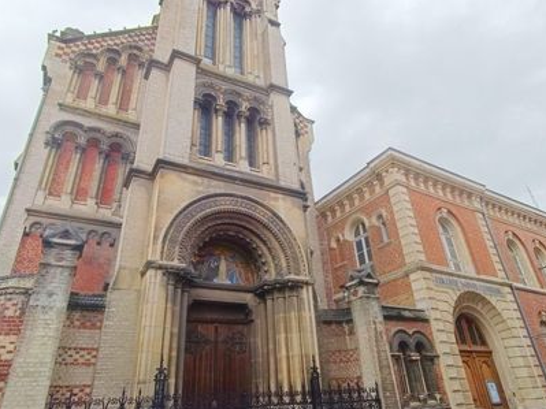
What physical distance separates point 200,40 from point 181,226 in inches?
320

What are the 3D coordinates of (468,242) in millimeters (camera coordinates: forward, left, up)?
(15589, -8370, -1601)

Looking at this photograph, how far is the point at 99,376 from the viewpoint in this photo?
7.40 metres

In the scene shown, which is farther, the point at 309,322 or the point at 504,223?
the point at 504,223

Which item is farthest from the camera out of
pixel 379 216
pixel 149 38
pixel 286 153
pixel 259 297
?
pixel 149 38

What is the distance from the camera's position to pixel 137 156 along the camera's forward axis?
10.4 meters

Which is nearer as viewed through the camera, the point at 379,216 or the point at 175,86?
the point at 175,86

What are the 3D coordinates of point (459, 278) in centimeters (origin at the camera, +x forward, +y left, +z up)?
(1396, -709, -278)

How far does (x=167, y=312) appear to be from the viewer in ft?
26.8

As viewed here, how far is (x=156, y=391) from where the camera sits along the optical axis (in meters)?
6.56

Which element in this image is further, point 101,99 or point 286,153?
point 101,99

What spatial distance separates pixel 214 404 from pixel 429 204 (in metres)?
12.1

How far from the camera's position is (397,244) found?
14.0m

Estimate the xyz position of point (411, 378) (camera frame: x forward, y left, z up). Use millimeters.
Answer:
(10833, -4031, -5041)

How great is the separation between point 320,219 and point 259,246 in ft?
29.0

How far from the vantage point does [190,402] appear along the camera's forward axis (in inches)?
321

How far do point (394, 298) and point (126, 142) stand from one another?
1240cm

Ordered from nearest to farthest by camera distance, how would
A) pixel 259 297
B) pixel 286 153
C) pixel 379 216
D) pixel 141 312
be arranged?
pixel 141 312 < pixel 259 297 < pixel 286 153 < pixel 379 216

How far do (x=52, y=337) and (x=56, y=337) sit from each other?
0.08 m

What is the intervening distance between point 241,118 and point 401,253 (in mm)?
7742

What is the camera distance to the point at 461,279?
14024 millimetres

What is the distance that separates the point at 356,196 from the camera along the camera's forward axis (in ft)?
54.5

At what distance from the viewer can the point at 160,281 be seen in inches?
329
